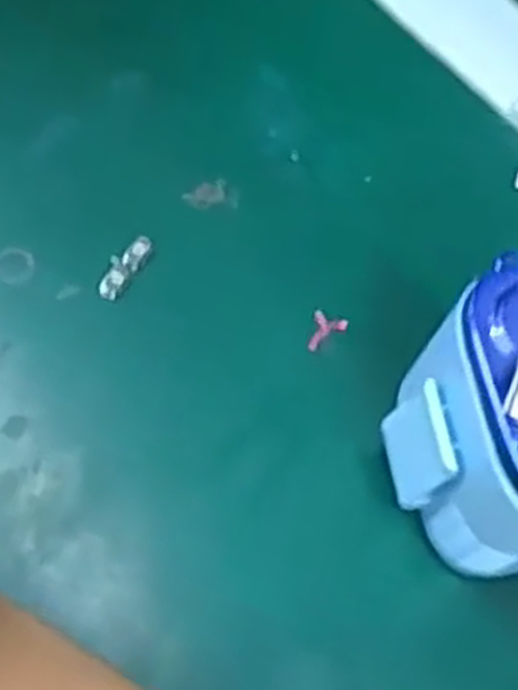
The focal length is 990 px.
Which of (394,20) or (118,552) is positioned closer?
(118,552)

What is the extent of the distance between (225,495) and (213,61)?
16.8cm

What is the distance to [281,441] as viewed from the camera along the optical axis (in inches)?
13.17

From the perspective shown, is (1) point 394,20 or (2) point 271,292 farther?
(1) point 394,20

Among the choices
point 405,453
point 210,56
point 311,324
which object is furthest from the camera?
point 210,56

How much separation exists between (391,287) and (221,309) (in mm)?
60

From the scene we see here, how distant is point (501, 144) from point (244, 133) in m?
0.095

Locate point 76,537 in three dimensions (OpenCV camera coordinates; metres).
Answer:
(-0.059, 0.061, 0.316)

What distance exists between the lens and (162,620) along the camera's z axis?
31.6 cm

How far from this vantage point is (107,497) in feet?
1.059

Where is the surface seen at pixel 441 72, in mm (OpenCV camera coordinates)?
(70, -106, 387)

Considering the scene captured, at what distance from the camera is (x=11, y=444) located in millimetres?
320

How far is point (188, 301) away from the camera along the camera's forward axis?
34.5 centimetres

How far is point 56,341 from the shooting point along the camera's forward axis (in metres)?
0.334

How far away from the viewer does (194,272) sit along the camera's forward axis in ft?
1.144

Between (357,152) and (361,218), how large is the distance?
1.11 inches

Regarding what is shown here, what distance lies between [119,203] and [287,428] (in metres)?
0.101

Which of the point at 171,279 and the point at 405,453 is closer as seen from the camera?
the point at 405,453

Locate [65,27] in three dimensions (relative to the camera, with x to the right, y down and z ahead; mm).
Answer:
(-77, -127, 380)

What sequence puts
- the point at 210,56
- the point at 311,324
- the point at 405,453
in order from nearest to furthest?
the point at 405,453 < the point at 311,324 < the point at 210,56

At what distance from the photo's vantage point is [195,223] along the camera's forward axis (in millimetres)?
356

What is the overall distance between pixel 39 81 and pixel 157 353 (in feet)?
0.397

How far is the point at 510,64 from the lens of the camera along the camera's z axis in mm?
390
